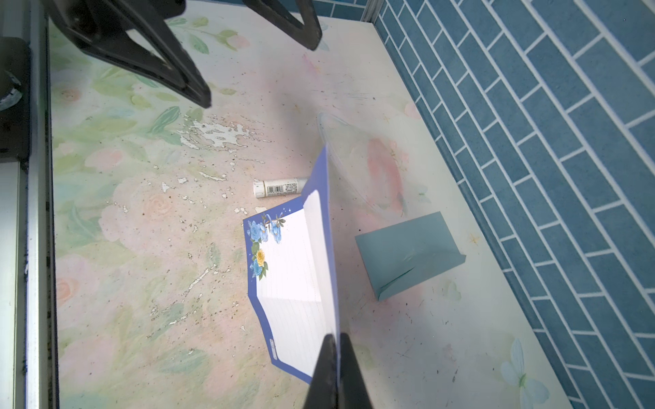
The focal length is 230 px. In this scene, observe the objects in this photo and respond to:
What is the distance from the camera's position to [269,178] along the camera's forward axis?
1.334 feet

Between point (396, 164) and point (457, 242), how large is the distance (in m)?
0.20

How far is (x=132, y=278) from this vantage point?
0.30 metres

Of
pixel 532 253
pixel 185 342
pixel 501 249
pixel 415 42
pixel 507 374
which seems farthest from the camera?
pixel 415 42

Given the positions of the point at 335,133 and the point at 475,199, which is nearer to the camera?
the point at 335,133

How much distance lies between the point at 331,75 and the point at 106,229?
20.12 inches

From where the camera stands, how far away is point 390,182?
496mm

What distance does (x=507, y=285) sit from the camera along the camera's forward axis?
496mm

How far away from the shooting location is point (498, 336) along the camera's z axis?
44.5cm

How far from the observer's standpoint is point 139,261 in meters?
0.30

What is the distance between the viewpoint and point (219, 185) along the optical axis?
374 millimetres

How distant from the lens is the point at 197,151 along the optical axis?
382mm

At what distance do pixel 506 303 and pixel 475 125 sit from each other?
0.36 meters

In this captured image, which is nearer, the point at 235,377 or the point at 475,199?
the point at 235,377

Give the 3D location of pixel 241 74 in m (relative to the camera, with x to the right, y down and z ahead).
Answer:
(-0.187, -0.267, 0.469)

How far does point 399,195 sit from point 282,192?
0.25 meters

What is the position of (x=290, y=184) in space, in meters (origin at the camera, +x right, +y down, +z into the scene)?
(-0.072, -0.046, 0.389)

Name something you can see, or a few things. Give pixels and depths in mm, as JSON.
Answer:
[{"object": "letter", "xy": [291, 269], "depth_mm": 203}, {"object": "envelope", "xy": [407, 254], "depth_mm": 444}, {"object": "table", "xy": [141, 283], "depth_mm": 297}]
